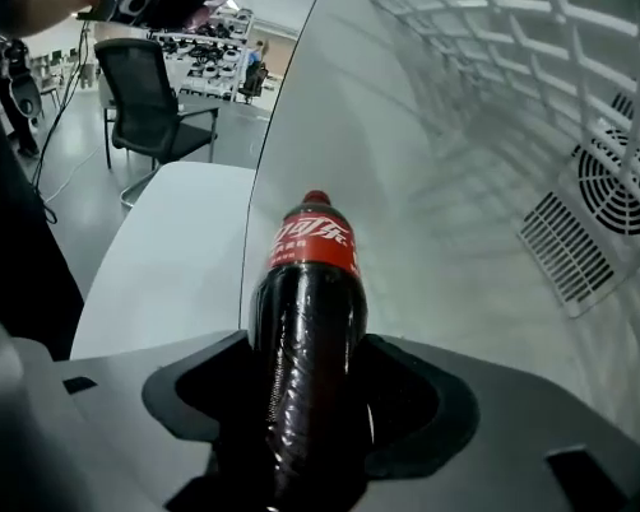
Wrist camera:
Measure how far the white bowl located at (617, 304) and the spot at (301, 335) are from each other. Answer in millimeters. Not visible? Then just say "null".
null
